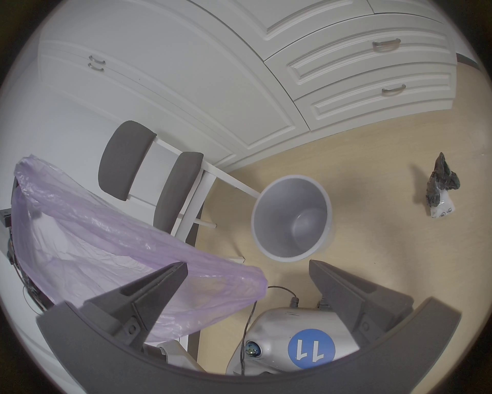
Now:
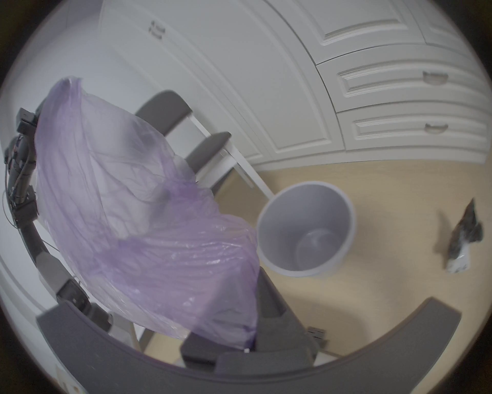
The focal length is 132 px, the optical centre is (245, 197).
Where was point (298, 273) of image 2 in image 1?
[296, 257]
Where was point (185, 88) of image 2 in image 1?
[142, 114]
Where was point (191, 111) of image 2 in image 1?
[155, 135]
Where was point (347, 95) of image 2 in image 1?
[300, 82]
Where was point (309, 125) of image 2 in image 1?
[271, 118]
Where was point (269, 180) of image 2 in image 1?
[249, 175]
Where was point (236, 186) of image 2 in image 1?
[221, 189]
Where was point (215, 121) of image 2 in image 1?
[182, 137]
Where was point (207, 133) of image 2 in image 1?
[179, 151]
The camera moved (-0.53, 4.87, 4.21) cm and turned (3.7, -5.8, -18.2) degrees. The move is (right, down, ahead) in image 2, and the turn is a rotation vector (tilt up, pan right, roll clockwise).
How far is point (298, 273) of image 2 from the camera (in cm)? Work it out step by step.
In image 1: (296, 257)
Lens distortion: too large to triangulate
Estimated depth ≈ 20.2 cm
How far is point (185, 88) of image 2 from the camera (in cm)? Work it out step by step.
In image 1: (142, 114)
Lens distortion: too large to triangulate
Estimated depth ≈ 55.9 cm
